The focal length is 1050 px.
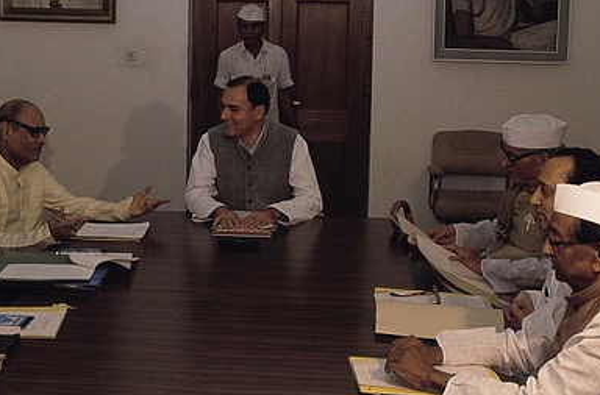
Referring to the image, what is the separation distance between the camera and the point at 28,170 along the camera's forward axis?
417 centimetres

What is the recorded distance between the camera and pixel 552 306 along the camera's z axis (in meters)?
2.72

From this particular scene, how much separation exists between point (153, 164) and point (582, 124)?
2.76 metres

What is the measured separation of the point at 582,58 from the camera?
672cm

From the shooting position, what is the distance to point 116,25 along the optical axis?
661 centimetres

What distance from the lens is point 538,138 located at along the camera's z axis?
12.8 feet

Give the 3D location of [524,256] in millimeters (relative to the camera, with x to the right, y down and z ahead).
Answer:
(807, 213, 3838)

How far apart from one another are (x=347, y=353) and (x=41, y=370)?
71cm

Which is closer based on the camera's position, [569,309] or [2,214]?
[569,309]

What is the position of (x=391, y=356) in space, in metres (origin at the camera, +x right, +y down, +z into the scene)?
(0.20, 0.34, 2.28)

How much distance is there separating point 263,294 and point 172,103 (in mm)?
3849

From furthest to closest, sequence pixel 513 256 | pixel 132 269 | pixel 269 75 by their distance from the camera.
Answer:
1. pixel 269 75
2. pixel 513 256
3. pixel 132 269

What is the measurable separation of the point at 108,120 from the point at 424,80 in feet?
6.72

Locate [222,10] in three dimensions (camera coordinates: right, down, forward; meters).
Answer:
(-0.49, -1.20, 6.63)

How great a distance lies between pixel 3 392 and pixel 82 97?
4757 mm

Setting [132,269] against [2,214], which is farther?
[2,214]

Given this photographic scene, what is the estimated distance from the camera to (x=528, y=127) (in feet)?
12.8

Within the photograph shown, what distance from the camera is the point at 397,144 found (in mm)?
6764

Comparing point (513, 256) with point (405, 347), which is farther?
point (513, 256)

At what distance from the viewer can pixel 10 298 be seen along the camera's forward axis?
9.26 ft

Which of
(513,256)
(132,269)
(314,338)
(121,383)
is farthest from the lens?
(513,256)

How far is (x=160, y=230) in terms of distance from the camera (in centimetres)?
393

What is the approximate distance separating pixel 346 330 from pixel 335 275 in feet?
2.04
